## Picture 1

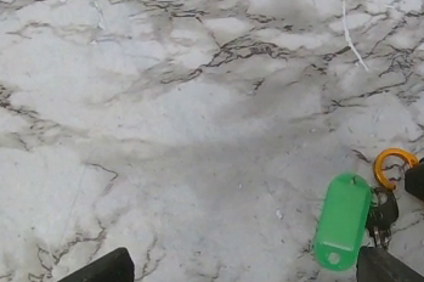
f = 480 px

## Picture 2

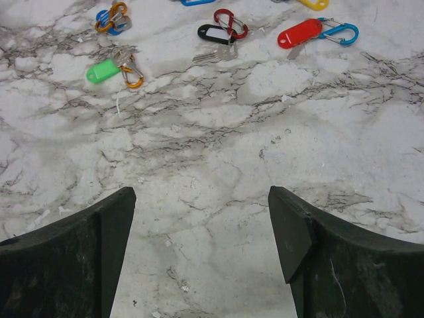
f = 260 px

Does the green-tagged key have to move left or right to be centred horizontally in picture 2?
Right

